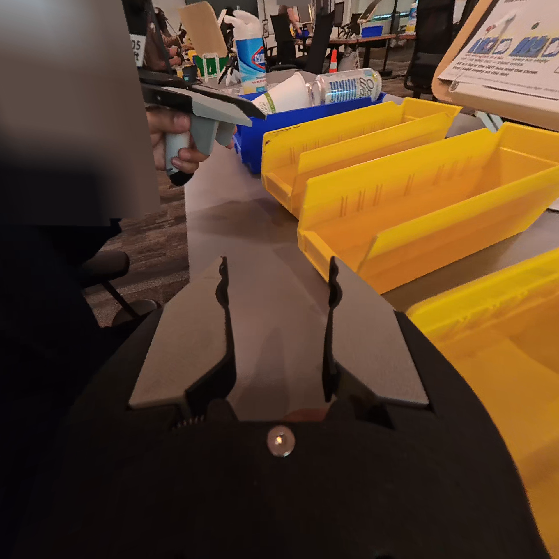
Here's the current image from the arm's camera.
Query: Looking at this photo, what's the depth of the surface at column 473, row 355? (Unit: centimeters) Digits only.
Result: 20.0
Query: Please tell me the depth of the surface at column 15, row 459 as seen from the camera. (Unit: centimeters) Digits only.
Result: 17.5
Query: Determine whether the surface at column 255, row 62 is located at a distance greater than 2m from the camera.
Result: no
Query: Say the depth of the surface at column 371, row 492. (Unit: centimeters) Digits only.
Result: 4.3
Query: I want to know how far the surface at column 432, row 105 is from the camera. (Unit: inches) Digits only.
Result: 14.8
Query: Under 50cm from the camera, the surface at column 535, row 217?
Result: yes
